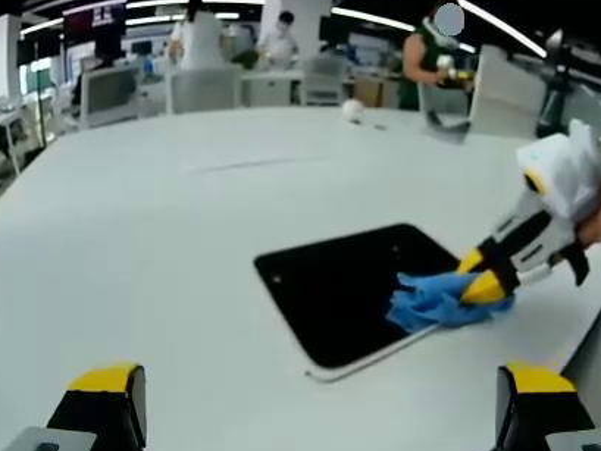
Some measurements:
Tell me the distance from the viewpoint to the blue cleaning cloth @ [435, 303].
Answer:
roughly 258 millimeters
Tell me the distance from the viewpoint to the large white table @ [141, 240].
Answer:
roughly 356 millimeters
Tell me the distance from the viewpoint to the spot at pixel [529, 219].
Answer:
roughly 243 millimeters
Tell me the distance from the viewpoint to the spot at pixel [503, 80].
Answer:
roughly 1079 millimeters
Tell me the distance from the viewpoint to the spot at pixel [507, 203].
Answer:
roughly 531 millimeters
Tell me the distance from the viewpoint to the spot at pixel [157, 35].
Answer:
roughly 5003 millimeters
